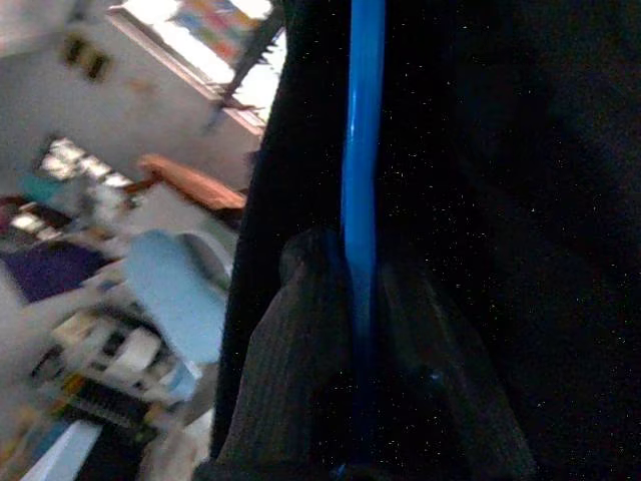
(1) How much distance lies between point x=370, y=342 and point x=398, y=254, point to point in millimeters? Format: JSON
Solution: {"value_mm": 18}
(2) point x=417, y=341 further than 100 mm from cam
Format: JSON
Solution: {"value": false}
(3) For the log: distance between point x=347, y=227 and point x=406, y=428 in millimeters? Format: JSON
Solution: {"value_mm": 37}
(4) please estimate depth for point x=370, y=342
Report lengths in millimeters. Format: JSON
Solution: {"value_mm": 72}
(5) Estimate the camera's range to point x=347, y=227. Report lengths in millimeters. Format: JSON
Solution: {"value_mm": 81}
